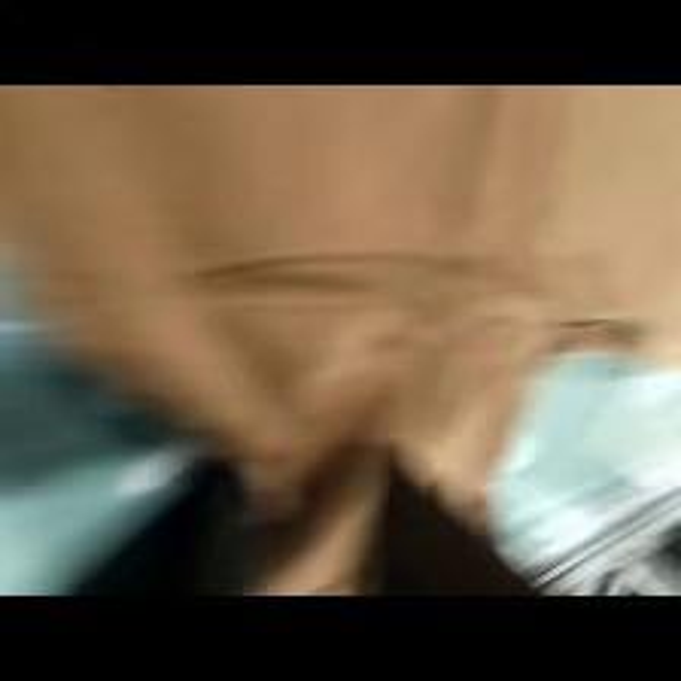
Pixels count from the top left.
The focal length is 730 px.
What's the camera's distance to the surface at (661,393)? -> 39.6 cm
Camera distance of the surface at (670,418)? -> 43.4 cm
I'm trying to tell which is farther from the camera, the surface at (636,500) or the surface at (627,396). -> the surface at (636,500)
Compared with the surface at (630,530), is the surface at (667,411) farther from the camera? (yes/no) -> no
How far does the camera sit from the surface at (573,548)? -> 45.7 cm
Measure how far the surface at (661,393) and the surface at (636,500) are from each other. -> 12.9 cm
